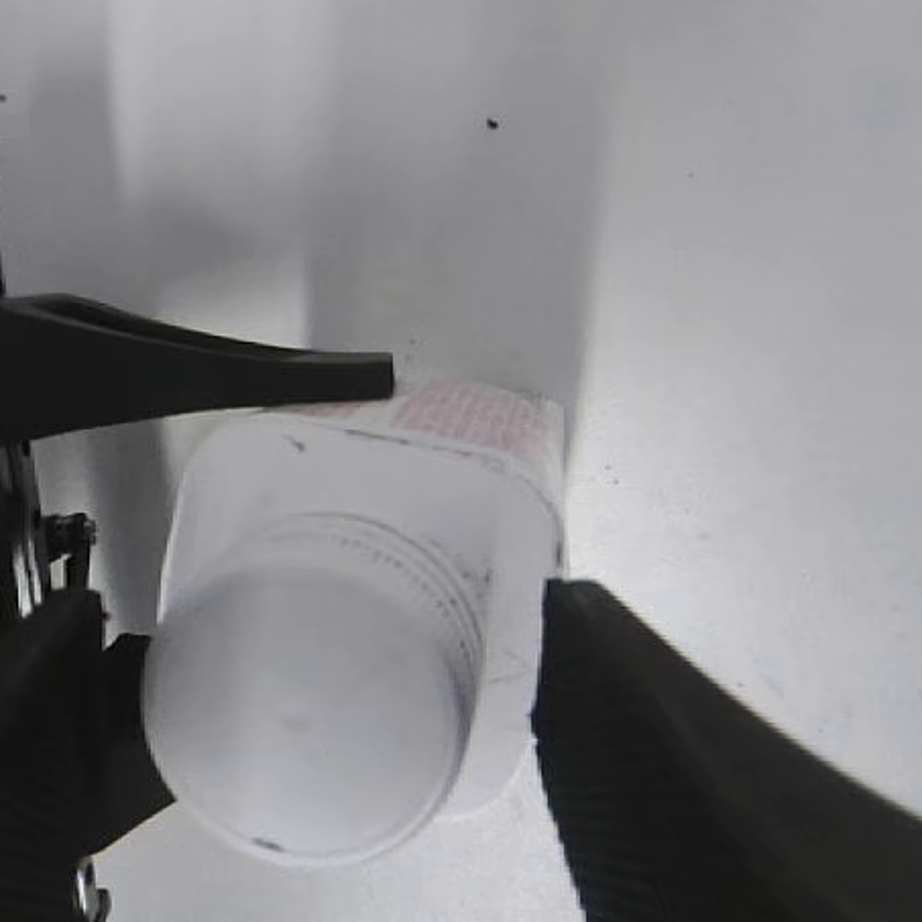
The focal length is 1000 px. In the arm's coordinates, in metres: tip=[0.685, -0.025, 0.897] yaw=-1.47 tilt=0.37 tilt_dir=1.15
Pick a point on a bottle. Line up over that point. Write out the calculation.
Bottle: pixel (361, 558)
Where the gripper would land: (322, 661)
Error right in the picture ~ 0.005 m
Error up in the picture ~ 0.015 m
Picture right, in the arm's axes = (cos(yaw), sin(yaw)) = (cos(-1.47), sin(-1.47)) = (0.101, -0.995)
Picture up, in the arm's axes = (-sin(yaw), cos(yaw)) = (0.995, 0.101)
Move = error right * picture right + error up * picture up = 0.005 * (0.101, -0.995) + 0.015 * (0.995, 0.101) = (0.015, -0.003) m
Target = tip + move = (0.685, -0.025) + (0.015, -0.003) = (0.700, -0.028) m
Distance to move = sqrt(0.015**2 + (-0.003)**2) = 0.015 m
Lined up before moving (within 0.02 m)? 0.015 < 0.02, so yes
